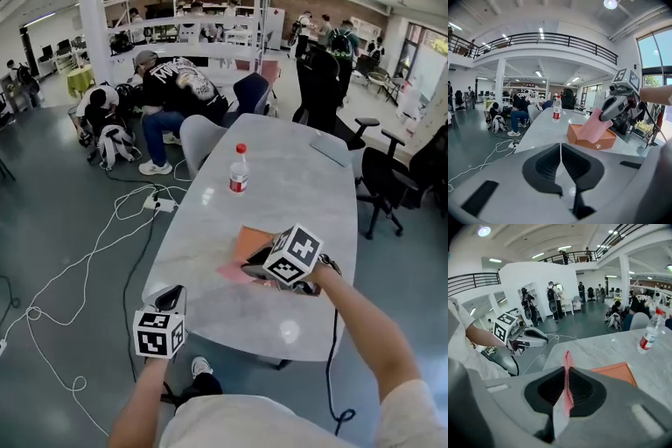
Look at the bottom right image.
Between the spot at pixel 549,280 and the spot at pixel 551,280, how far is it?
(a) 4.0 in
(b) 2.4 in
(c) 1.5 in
a
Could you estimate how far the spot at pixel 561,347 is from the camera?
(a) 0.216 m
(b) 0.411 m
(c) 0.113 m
b
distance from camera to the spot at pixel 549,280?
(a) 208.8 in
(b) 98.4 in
b
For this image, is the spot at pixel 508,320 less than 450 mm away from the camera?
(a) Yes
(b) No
a
